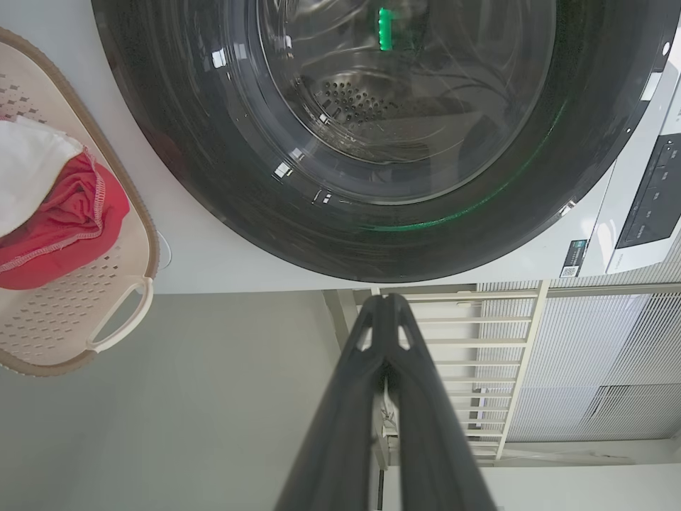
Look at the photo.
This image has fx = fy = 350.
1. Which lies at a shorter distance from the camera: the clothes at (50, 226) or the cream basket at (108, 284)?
clothes
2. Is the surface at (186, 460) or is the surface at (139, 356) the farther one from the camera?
surface at (186, 460)
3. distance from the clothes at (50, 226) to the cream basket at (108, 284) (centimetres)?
15.9
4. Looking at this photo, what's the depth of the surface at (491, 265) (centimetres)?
44.5
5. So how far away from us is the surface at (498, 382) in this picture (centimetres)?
170.4
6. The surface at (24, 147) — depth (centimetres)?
34.3
